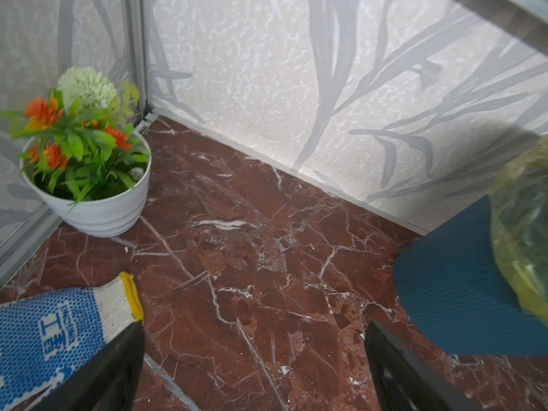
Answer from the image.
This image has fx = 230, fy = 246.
Prompt: Ranking pixel (x=103, y=256) and the work glove at pixel (x=16, y=338) by distance from the camera, which comes out farther? Reply in plain English.
Response: Between pixel (x=103, y=256) and the work glove at pixel (x=16, y=338), the more distant from the lens is pixel (x=103, y=256).

Prompt: I'm wondering how far the work glove at pixel (x=16, y=338) is from pixel (x=126, y=370). Give it in mm. Reply in plain English.
Response: In the real scene, pixel (x=126, y=370) and the work glove at pixel (x=16, y=338) are separated by 287 mm, point to point.

Prompt: Does the gap between the lens and pixel (x=415, y=350) exceed 300 mm? (Y/N)
Response: Y

Prompt: If you measured from the camera, would pixel (x=62, y=136) or pixel (x=184, y=73) be closer? Reply in plain English.
Response: Between pixel (x=62, y=136) and pixel (x=184, y=73), the lens is nearest to pixel (x=62, y=136).

Prompt: whats closer to the camera pixel (x=419, y=345) or pixel (x=526, y=332)
Reply in plain English.
Response: Of pixel (x=419, y=345) and pixel (x=526, y=332), nearest the camera position is pixel (x=526, y=332).

Prompt: Is it more than 33 mm from the camera to pixel (x=126, y=370)? (Y/N)
Response: Y

Prompt: Taking depth into account, what's the distance between pixel (x=526, y=332) and pixel (x=415, y=350) in mm? Reply in plain English.
Response: The direct distance between pixel (x=526, y=332) and pixel (x=415, y=350) works out to 151 mm.

